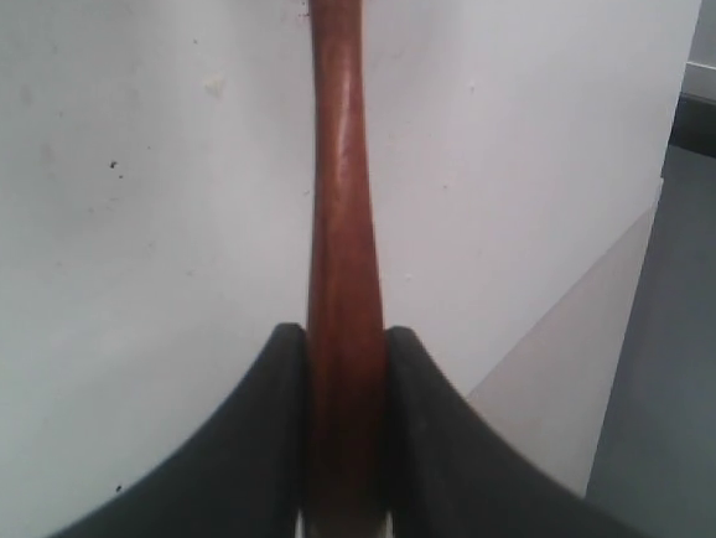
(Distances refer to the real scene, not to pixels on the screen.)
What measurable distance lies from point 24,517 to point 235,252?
14.0cm

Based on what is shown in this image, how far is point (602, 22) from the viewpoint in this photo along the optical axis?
442mm

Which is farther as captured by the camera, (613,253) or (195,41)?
(613,253)

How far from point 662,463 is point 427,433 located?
145.6 centimetres

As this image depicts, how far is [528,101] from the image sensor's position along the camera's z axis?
0.412m

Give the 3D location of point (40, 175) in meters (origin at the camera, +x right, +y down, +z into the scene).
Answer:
(-0.108, -0.032, 0.207)

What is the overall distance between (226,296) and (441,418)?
0.710 feet

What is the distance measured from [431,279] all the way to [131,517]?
1.193ft

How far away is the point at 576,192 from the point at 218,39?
0.394 metres

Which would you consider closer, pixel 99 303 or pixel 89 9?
pixel 89 9

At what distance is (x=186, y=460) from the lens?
0.076 metres

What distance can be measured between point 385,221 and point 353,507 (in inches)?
10.16

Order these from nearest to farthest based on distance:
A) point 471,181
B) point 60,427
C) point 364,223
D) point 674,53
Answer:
point 364,223 < point 60,427 < point 471,181 < point 674,53

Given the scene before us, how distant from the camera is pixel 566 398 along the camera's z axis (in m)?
0.794

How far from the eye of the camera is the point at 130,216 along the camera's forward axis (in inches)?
9.32

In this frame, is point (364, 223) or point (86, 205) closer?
point (364, 223)

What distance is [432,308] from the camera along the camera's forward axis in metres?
0.438

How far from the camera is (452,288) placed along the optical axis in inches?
17.58

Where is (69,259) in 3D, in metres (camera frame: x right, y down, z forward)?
(-0.107, -0.004, 0.227)

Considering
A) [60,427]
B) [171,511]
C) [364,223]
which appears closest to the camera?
[171,511]

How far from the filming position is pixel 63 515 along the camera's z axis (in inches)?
10.86

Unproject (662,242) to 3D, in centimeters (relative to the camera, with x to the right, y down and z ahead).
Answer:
(54.7, -4.9, 111.6)

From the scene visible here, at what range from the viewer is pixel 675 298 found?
114.7cm
